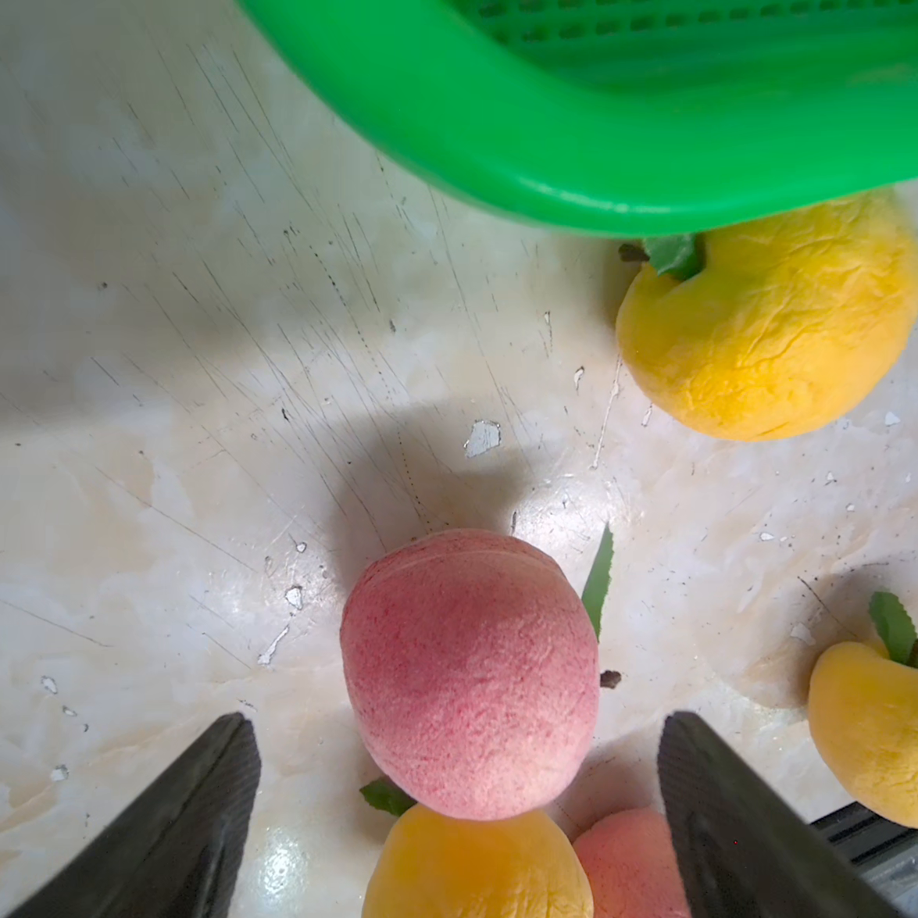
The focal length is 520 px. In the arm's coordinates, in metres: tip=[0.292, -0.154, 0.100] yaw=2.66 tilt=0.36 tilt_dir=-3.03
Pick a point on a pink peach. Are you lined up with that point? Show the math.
Pink peach: at (471, 674)
Going straight down, the gripper lands at: (401, 623)
Gap right in the picture ~ 0.013 m
Gap up in the picture ~ -0.006 m
Picture right, in the arm's axes = (cos(yaw), sin(yaw)) = (cos(2.66), sin(2.66)) = (-0.886, 0.463)
Picture up, in the arm's axes = (-sin(yaw), cos(yaw)) = (-0.463, -0.886)
Move = gap right * picture right + gap up * picture up = 0.013 * (-0.886, 0.463) + (-0.006) * (-0.463, -0.886) = (-0.009, 0.011) m
New position = tip + move = (0.292, -0.154) + (-0.009, 0.011) = (0.283, -0.143) m
Length of the move = sqrt((-0.009)**2 + 0.011**2) = 0.014 m
Lined up (within 0.02 m)? 0.014 < 0.02, so yes
